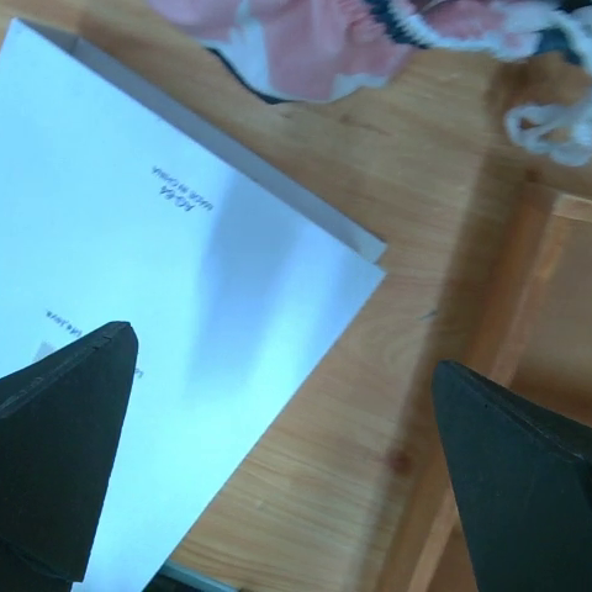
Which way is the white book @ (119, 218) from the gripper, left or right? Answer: Left for the white book @ (119, 218).
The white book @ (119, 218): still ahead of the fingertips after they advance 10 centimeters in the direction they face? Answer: No.
